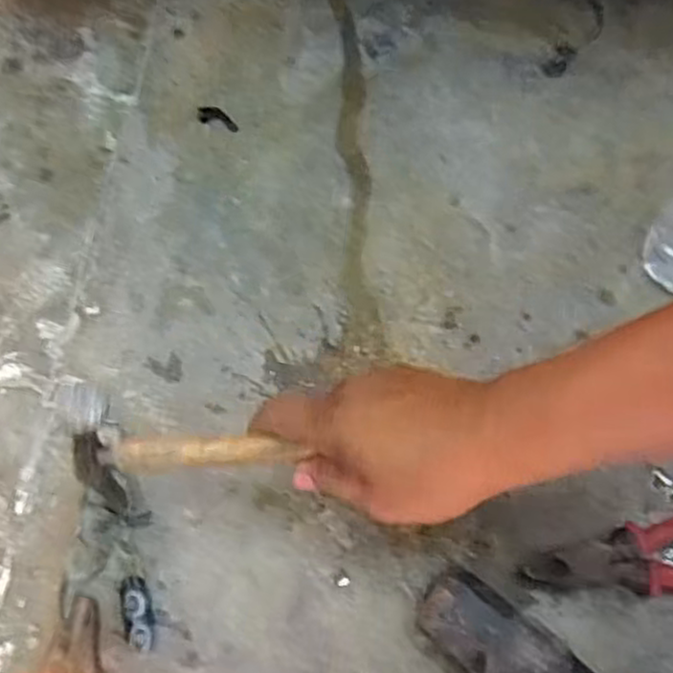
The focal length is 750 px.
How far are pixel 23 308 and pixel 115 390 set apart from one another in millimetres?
108

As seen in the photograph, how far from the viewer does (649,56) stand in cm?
79.6

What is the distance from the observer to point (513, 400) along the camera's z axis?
0.42m

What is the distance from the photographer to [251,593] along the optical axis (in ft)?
1.76

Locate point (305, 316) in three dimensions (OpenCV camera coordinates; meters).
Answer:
(-0.026, -0.018, 0.629)

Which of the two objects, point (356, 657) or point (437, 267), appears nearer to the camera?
point (356, 657)

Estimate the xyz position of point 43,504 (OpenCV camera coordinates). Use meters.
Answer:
(-0.215, 0.122, 0.546)

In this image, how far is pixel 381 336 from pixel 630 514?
225 mm

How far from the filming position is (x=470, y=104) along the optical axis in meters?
0.75

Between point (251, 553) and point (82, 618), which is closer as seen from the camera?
point (82, 618)

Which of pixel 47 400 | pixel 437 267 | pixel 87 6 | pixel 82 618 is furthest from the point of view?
pixel 87 6

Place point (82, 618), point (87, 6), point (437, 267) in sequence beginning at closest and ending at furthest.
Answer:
point (82, 618) → point (437, 267) → point (87, 6)

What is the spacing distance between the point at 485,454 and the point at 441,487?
3.2cm

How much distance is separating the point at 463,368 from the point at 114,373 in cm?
28.3

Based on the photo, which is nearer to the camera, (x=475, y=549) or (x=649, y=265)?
(x=475, y=549)

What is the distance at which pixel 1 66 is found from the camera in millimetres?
703

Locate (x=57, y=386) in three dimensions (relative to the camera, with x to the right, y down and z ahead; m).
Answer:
(-0.220, 0.039, 0.583)

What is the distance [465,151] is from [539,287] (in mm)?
154

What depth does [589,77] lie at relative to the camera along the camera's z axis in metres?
0.77

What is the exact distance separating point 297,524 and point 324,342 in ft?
0.48

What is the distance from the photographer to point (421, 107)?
0.74 meters

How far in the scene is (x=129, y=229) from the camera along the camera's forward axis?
25.51 inches

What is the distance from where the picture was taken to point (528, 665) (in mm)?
488
